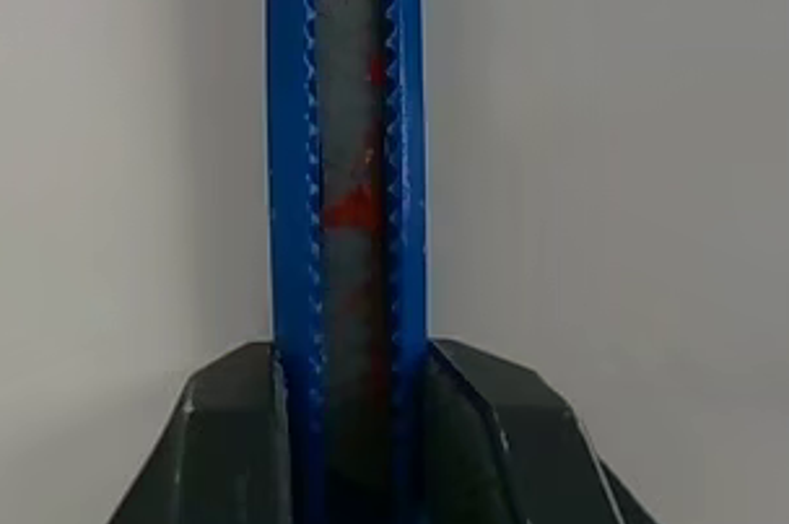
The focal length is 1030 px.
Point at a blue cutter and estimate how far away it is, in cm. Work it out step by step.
Location: (346, 133)
Opposite edges: (268, 166), (423, 164)
Size in the image = sqrt((423 - 268)**2 + (166 - 164)**2) = 155 px
Physical size ~ 1.4 cm
Depth = focal length * physical size / size in the image = 1030 * 1.4 / 155 = 9.3 cm
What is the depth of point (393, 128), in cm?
9.4
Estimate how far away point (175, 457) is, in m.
0.07
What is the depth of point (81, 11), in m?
0.10
